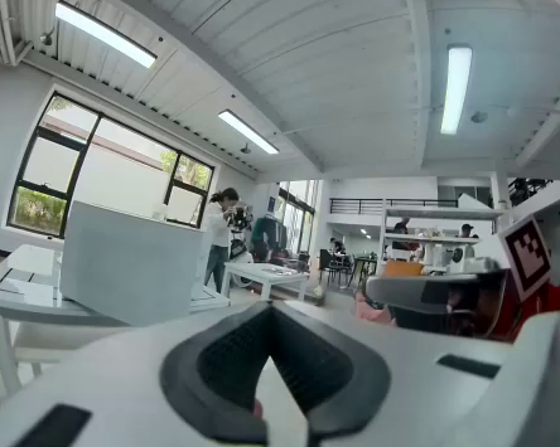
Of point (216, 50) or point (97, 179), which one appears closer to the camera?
point (216, 50)

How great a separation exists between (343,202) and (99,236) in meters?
5.399

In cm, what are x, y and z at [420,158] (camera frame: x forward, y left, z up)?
(260.6, -228.8, 101.3)

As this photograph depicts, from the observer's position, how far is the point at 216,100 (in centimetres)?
230.3

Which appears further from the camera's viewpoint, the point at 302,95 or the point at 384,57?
the point at 302,95

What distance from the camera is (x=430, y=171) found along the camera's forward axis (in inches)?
112.89

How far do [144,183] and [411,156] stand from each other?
4887 mm

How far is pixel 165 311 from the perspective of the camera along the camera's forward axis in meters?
0.350

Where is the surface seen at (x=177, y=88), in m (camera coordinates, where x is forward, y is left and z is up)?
(2.050, 1.418, 1.874)

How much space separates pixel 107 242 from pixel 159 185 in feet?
11.543

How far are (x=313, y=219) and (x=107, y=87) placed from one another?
5.266 m

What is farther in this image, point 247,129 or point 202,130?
point 202,130

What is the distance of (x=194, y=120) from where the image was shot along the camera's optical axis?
284.1cm

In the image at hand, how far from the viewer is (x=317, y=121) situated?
2545 millimetres

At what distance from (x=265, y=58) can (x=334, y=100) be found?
992 mm

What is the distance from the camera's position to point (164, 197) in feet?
10.805

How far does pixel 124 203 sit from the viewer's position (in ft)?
8.737

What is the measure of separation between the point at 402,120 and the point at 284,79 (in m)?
1.683

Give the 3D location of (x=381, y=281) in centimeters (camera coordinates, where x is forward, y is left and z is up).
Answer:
(16.4, -9.4, -5.4)

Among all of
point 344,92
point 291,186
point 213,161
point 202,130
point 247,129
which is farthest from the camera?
point 291,186

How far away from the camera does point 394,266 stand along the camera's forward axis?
94.65 inches

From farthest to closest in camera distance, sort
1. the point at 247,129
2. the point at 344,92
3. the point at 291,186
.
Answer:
the point at 291,186 → the point at 247,129 → the point at 344,92

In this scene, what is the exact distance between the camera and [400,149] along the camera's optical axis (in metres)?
2.829
